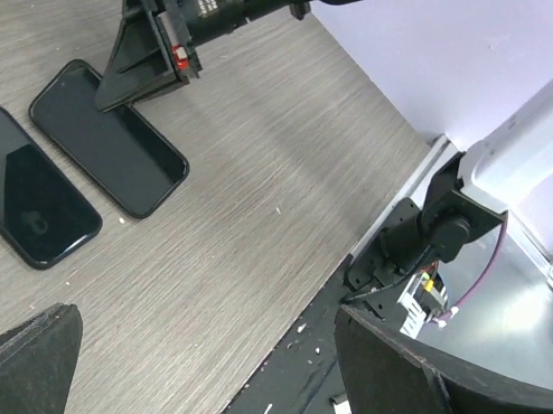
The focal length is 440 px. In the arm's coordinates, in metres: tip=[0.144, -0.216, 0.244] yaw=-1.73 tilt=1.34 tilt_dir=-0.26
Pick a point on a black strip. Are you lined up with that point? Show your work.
Black strip: pixel (306, 392)
Spot straight below the gripper: (83, 397)
Error right in the picture ≈ 0.215 m
Error up in the picture ≈ 0.018 m
Picture right, in the arm's axes = (cos(yaw), sin(yaw)) = (cos(-1.73), sin(-1.73)) = (-0.159, -0.987)
Picture up, in the arm's axes = (-sin(yaw), cos(yaw)) = (0.987, -0.159)
Move = error right × picture right + error up × picture up = 0.215 × (-0.159, -0.987) + 0.018 × (0.987, -0.159) = (-0.016, -0.215) m
Target = tip + move = (0.144, -0.216) + (-0.016, -0.215) = (0.128, -0.431) m
Length of the move = √((-0.016)² + (-0.215)²) = 0.216 m
Lined up (within 0.02 m)? 0.216 ≥ 0.02, so no
